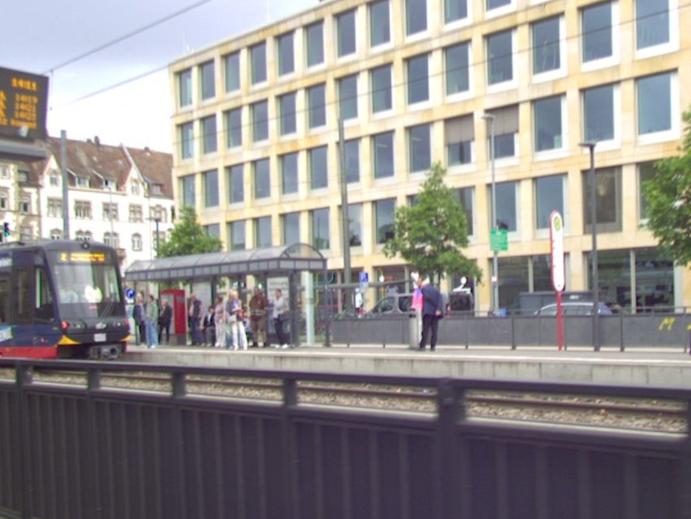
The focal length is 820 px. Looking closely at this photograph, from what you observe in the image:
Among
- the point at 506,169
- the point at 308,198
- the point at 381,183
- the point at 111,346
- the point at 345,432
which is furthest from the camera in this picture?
the point at 308,198

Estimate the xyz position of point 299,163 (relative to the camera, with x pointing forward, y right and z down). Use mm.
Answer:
(51938, -2823, -5790)

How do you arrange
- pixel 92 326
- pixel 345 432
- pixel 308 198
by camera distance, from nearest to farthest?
pixel 345 432
pixel 92 326
pixel 308 198

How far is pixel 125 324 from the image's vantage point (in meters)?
21.9

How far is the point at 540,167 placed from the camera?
130 feet

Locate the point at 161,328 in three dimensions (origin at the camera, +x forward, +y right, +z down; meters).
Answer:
(27.78, -6.17, 2.28)

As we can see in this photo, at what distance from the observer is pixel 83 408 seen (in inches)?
381

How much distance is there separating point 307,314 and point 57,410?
13.8m

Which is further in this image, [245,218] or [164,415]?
[245,218]

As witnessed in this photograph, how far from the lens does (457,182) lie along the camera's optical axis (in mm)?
43067

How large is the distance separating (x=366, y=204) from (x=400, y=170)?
306 cm

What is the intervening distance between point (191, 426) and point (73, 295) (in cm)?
1518

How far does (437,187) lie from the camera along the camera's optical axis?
3624cm

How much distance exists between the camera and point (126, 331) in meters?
21.9

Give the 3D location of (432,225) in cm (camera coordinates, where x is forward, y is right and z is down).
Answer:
(3620, 391, -146)

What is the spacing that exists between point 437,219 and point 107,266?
1637cm

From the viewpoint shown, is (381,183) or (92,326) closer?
(92,326)

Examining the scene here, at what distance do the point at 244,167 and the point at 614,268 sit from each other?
2505 cm

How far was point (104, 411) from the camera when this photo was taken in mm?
9359

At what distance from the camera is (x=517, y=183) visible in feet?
134

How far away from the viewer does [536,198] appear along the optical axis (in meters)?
40.4

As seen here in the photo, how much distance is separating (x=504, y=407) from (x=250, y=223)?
44.4 metres

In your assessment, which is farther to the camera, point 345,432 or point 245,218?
point 245,218
